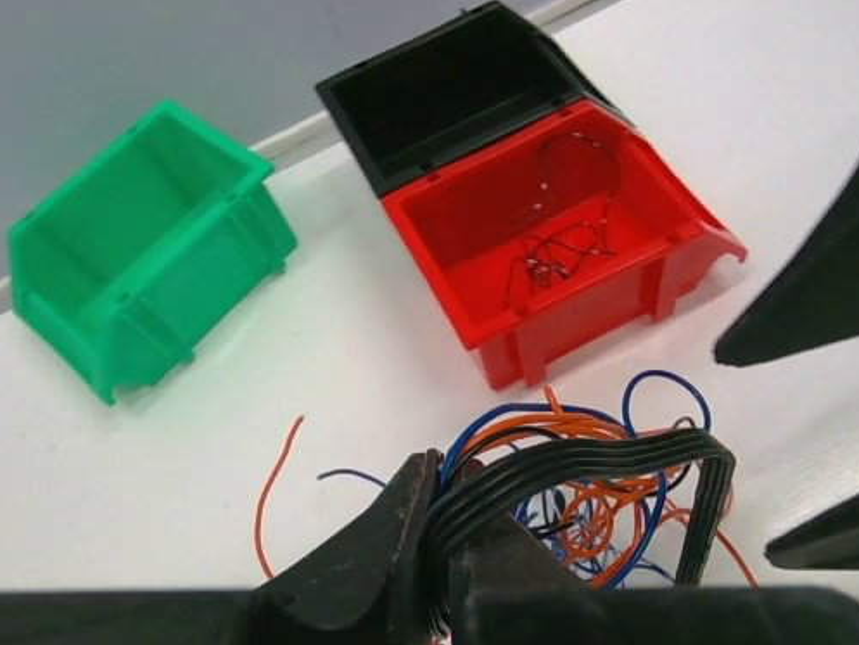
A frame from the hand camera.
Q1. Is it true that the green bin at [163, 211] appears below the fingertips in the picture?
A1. no

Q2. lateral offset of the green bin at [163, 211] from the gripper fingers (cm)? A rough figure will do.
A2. 22 to the left

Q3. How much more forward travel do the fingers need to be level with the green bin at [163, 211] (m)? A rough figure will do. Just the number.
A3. 0.34

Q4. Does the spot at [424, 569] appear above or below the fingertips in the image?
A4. below

